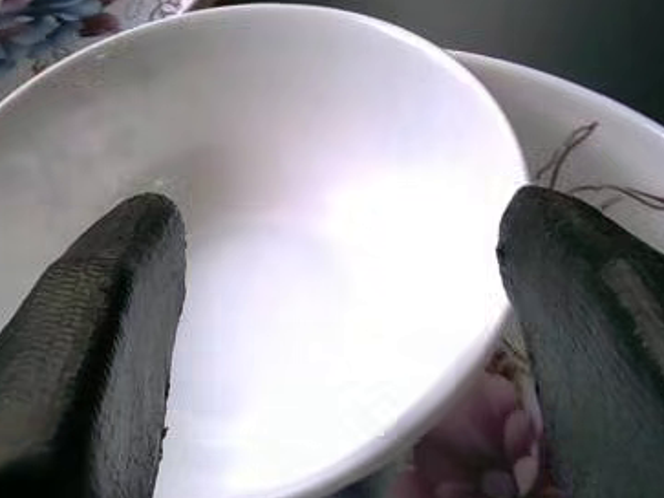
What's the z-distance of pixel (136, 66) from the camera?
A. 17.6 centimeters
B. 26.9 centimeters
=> A.
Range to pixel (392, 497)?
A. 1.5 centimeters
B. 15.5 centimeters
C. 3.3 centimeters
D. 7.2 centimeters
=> B.
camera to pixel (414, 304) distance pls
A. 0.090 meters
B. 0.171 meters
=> B.
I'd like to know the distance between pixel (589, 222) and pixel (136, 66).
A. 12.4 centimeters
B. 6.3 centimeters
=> A.
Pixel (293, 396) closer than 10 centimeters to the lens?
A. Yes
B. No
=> B.
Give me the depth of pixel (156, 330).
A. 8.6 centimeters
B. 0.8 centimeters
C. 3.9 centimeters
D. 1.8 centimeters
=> A.
